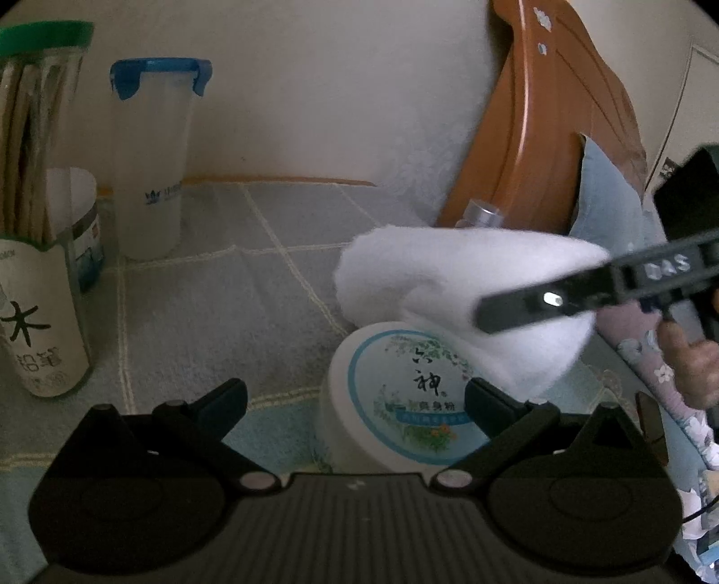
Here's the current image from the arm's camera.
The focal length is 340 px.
- In this picture, how far from the camera is point column 609, row 301? Tell me briefly.
- 12 cm from the camera.
- Need to know the nearer one: point column 365, row 279 or point column 332, row 244. Answer in a sentence.
- Pretty sure it's point column 365, row 279.
- For point column 468, row 234 and point column 193, row 196, whose distance to the camera is larger? Answer in a sentence.
- That would be point column 193, row 196.
- closer one? point column 306, row 441 / point column 434, row 79
Tell me briefly.
- Point column 306, row 441, it seems.
- What's the as-the-crow-flies distance from point column 306, row 441 to point column 434, row 79? Answer in a sentence.
- I'd say 56 cm.
